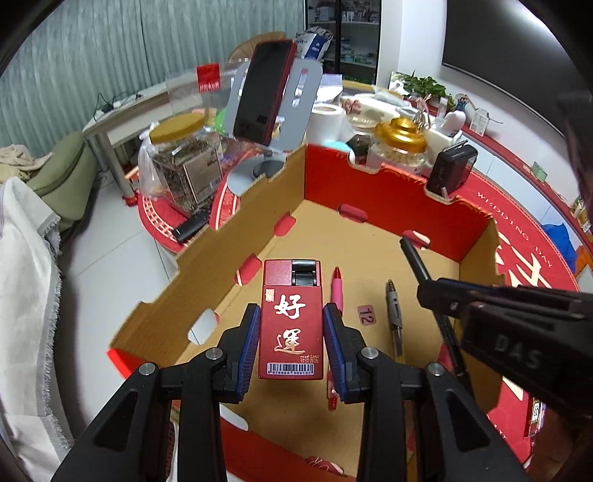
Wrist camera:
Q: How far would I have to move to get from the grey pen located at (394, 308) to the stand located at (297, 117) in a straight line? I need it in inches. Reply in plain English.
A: That's roughly 9.5 in.
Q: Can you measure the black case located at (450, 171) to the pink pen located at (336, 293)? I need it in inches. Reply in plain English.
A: approx 10.8 in
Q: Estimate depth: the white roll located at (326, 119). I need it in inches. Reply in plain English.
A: Close to 12.4 in.
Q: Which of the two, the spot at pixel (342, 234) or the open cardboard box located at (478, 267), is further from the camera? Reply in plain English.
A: The spot at pixel (342, 234) is more distant.
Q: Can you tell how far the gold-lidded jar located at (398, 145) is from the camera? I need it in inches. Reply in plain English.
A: Depth: 11.3 in.
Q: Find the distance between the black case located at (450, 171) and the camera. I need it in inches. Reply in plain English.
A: Approximately 10.9 in.
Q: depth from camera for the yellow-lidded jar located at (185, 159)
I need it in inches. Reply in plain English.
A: Maybe 13.2 in.
